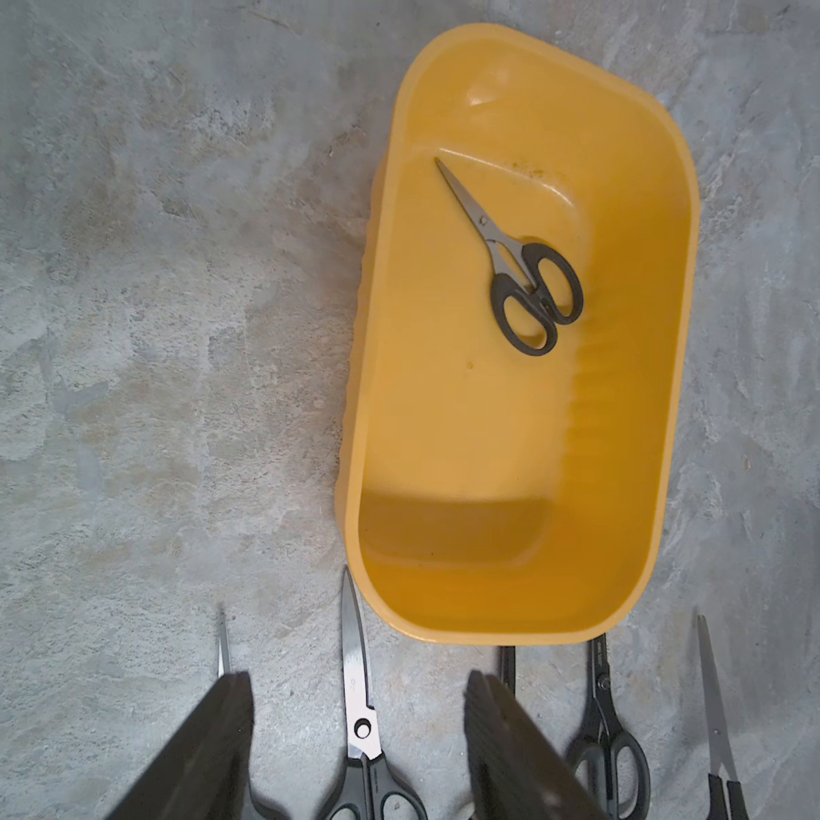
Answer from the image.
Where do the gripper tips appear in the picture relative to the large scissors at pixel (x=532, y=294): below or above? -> below
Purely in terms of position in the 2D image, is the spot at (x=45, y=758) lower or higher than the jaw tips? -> lower
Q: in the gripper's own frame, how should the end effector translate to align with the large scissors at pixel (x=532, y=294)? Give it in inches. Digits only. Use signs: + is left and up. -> [-3.8, 1.3]
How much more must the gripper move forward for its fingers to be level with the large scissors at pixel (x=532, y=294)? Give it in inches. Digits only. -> 8.0
